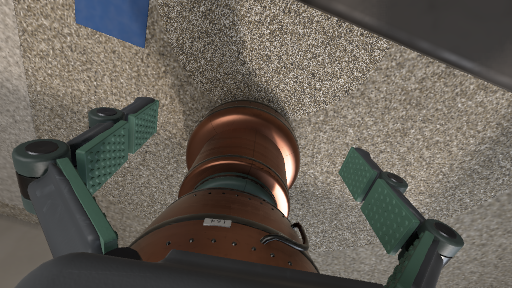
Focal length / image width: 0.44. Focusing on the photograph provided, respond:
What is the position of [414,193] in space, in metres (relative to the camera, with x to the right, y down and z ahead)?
(0.865, 0.270, 1.285)

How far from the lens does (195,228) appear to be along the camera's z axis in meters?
0.366

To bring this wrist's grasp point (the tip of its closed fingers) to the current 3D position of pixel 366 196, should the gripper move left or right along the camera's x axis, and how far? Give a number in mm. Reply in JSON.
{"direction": "right", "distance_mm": 73}

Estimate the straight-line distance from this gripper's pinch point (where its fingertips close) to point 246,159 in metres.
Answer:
0.554

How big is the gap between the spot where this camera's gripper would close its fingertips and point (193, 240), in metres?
0.233

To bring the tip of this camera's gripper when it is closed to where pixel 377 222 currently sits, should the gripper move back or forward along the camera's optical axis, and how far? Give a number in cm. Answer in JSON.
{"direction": "back", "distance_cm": 4.1}

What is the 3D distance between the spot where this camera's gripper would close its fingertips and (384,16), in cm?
15.6

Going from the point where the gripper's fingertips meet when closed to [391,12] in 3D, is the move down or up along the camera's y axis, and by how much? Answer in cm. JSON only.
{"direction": "up", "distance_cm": 10.8}

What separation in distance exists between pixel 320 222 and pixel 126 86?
4.287 ft

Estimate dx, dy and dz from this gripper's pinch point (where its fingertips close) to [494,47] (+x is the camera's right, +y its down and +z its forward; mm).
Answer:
(210, -81, 37)

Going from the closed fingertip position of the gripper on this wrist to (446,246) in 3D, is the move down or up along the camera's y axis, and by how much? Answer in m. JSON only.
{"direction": "down", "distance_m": 0.047}

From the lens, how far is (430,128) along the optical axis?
1.089 m

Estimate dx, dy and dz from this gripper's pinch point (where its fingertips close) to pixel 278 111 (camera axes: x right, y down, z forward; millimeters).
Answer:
(104, -146, 914)

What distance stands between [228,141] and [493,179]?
4.499ft

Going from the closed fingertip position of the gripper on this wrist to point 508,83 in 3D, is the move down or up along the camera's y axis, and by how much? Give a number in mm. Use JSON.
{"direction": "up", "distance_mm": 54}

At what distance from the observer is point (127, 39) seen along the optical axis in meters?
0.993

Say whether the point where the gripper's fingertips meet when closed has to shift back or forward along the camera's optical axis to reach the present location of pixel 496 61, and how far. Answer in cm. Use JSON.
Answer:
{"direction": "forward", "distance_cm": 4.2}

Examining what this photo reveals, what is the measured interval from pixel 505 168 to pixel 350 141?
0.779 m

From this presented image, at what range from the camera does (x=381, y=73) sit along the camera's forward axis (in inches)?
38.77

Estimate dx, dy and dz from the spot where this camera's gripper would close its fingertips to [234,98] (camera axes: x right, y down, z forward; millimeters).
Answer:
(-100, -208, 923)
